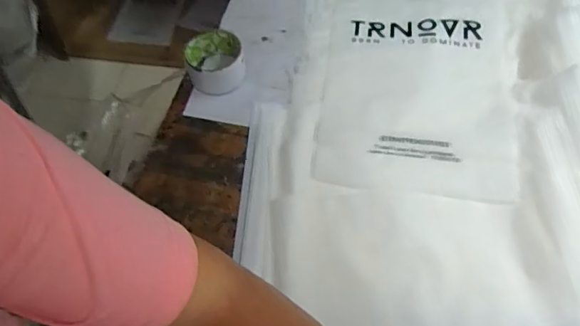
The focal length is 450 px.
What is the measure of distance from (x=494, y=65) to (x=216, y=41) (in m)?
0.40

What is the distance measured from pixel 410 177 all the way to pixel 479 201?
8.7 centimetres

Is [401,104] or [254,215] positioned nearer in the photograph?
[254,215]

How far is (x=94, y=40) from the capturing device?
1.78 metres

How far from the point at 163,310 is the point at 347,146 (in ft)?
1.16

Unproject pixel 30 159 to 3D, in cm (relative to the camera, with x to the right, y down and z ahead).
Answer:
(-14.1, -0.2, 24.5)

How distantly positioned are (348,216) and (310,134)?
118 millimetres

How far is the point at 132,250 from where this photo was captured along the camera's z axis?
278 mm

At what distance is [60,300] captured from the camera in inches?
10.13

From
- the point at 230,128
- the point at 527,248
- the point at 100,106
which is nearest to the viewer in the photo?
the point at 527,248

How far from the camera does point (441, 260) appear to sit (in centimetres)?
51.8

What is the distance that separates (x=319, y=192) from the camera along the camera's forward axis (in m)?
0.55

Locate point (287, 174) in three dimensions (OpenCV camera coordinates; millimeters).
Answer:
(-3, 14, 561)

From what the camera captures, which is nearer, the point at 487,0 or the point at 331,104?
the point at 331,104

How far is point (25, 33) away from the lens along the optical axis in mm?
1412

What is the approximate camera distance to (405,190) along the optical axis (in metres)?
0.56

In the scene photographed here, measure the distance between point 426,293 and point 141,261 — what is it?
0.34m

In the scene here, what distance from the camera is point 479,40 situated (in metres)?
0.66

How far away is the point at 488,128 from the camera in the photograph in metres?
0.59

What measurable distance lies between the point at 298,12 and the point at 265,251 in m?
0.41

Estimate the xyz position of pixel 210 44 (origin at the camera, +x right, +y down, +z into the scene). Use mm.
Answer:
(-115, -172, 653)

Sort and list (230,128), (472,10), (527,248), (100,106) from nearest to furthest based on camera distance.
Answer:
(527,248) < (230,128) < (472,10) < (100,106)
